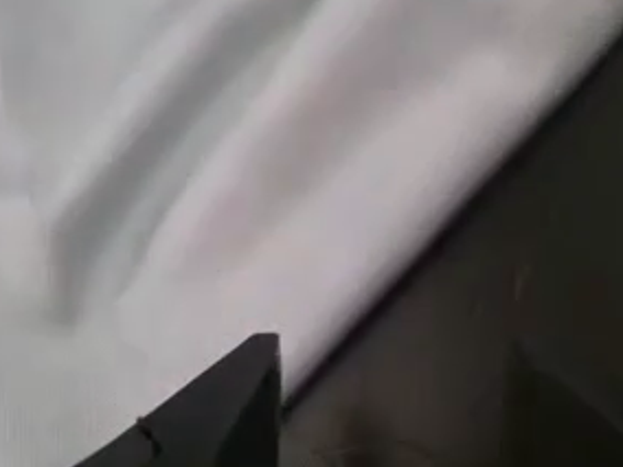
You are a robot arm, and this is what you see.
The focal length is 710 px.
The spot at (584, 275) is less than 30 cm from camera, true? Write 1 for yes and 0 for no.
1
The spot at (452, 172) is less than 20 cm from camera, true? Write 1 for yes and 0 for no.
1
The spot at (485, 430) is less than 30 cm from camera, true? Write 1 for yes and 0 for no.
1
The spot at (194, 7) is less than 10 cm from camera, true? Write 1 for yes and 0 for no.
0
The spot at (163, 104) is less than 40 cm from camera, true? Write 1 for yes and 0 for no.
1
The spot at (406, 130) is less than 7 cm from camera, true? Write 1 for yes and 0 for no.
0
